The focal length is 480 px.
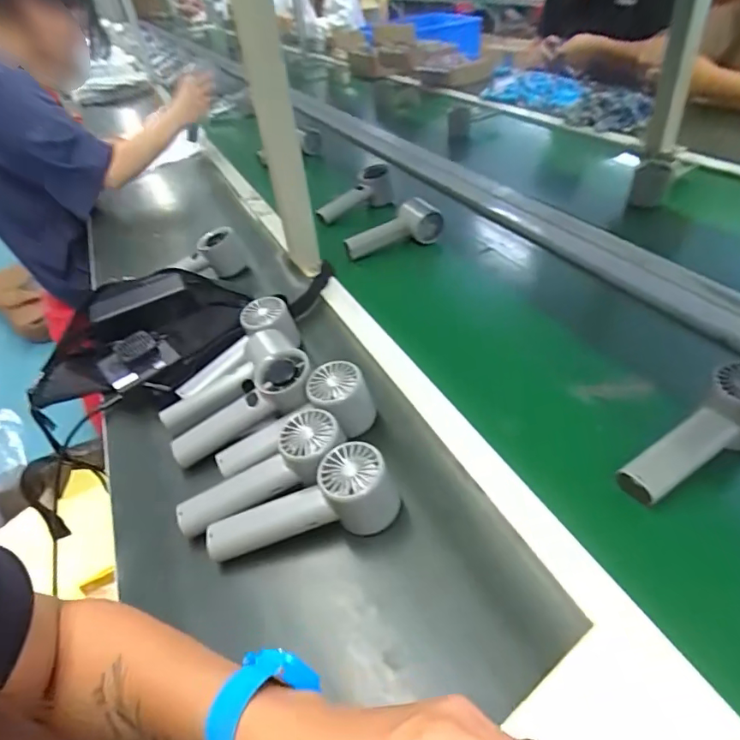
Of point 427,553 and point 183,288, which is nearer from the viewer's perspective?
point 427,553

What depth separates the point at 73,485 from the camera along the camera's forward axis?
88.1 cm

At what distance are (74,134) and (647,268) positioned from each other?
1.117 meters

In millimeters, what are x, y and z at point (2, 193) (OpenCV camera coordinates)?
(-829, -397, 1079)

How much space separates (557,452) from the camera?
0.445m

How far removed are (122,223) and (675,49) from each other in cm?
118.1

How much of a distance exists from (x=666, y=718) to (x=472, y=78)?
1.904 m

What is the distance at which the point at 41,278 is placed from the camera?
3.976 feet

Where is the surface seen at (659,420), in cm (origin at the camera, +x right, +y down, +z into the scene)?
(26.4, 4.6, 43.6)

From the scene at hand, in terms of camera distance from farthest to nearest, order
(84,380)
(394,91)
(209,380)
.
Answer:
(394,91)
(84,380)
(209,380)

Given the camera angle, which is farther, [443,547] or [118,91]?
[118,91]

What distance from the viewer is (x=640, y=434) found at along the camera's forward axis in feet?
1.431

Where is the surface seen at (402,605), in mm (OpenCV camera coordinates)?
(24, 176, 358)

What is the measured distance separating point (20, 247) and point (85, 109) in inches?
51.61

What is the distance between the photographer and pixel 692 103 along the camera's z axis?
0.966 metres

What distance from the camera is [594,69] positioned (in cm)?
135.0

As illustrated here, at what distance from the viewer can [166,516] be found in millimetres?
460

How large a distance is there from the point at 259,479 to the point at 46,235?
1066 mm

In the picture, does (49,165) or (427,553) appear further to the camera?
(49,165)

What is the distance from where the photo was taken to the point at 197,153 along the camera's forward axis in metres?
1.276

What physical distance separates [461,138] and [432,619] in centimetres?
118.1

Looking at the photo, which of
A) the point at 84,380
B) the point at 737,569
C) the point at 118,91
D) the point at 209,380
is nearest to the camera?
the point at 737,569

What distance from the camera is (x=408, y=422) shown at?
1.524 ft
